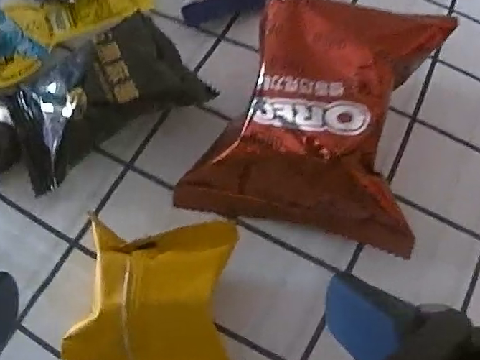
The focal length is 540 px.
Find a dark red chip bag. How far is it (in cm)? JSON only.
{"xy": [299, 159], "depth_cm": 16.8}
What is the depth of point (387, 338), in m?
0.094
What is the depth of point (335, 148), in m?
0.161
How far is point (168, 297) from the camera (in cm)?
15.7
